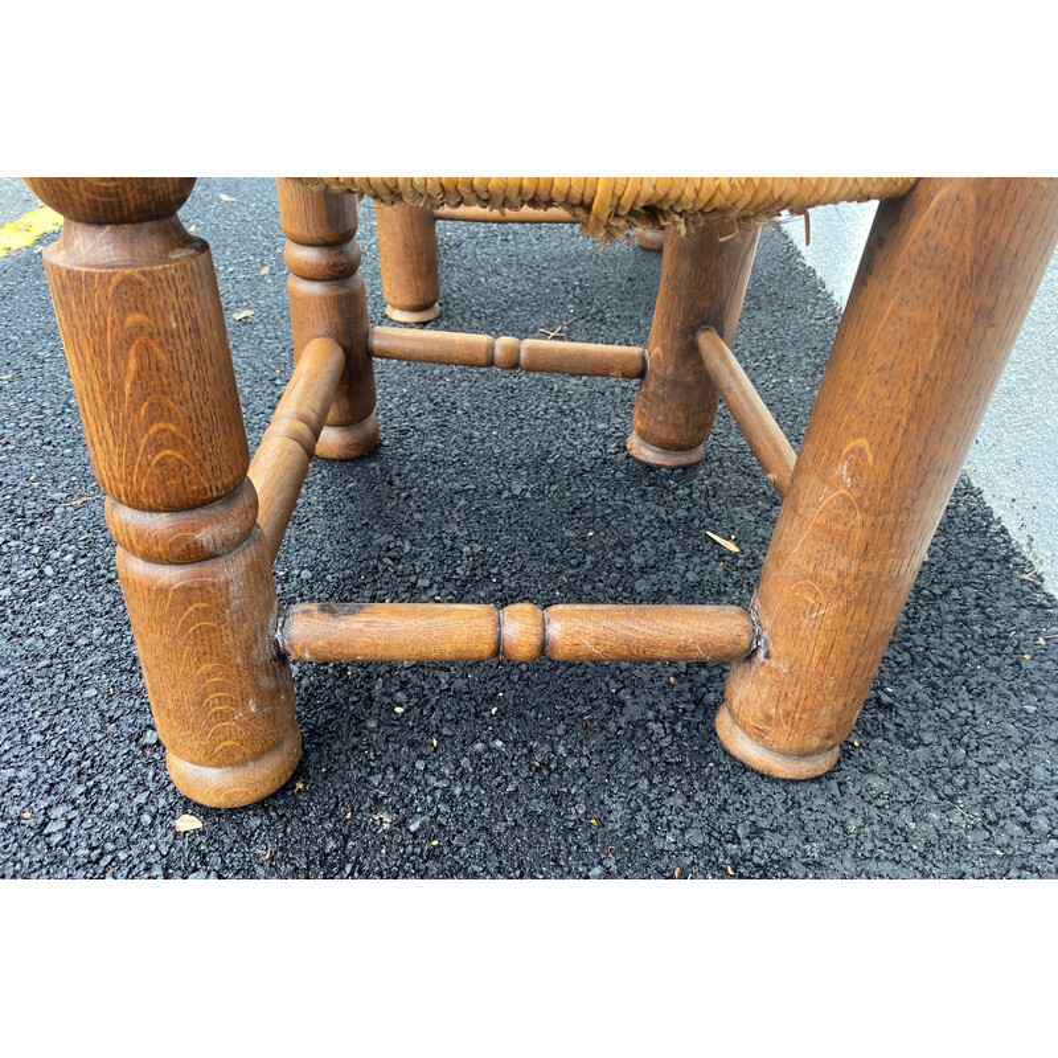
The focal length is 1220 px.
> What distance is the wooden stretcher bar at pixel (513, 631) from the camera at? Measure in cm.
77.4 cm
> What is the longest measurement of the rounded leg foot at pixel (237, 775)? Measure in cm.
8.2 cm
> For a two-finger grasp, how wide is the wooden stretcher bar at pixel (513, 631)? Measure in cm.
3.5 cm
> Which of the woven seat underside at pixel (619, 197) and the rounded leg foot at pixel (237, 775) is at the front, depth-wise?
the woven seat underside
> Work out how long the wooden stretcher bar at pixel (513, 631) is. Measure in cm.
30.0 cm
